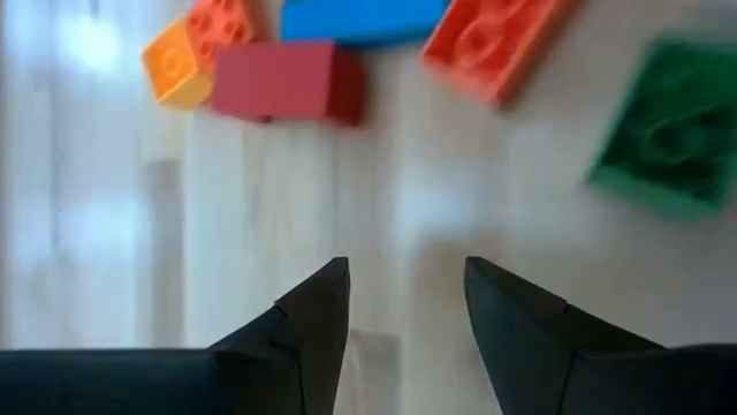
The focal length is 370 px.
Operator: Is the green block seen at column 667, row 145 right of the gripper or left of it? Tell me briefly.
Robot: My answer: right.
Operator: left or right to line up w/ the red block seen at column 288, row 80? Tell me briefly.
Robot: Left.
Operator: For the gripper to line up with the red block seen at column 288, row 80, what vertical move in the gripper frame is needed (millimetres)? No need to be exact. Tell me briefly.
Robot: A correction of 54 mm up.
